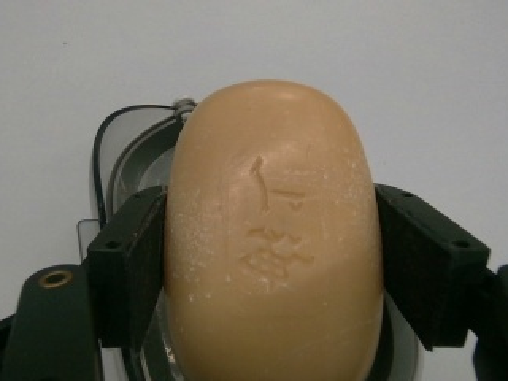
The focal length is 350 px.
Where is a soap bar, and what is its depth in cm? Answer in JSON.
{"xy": [275, 284], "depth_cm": 7.1}
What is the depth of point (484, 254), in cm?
6.4
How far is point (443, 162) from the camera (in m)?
0.189
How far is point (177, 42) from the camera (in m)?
0.236
